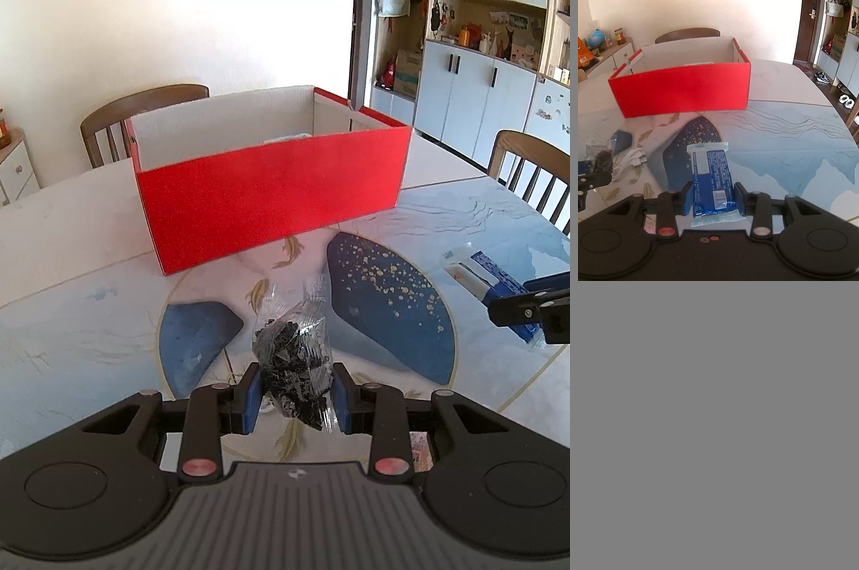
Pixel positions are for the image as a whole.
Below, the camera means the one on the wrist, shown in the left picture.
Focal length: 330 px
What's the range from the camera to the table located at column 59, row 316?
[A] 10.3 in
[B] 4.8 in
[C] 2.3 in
[A]
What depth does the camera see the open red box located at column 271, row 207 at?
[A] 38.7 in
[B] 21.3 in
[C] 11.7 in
[C]
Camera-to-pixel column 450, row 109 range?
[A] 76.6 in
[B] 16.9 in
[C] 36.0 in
[A]
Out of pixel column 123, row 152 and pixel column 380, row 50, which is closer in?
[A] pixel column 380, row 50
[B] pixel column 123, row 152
[B]
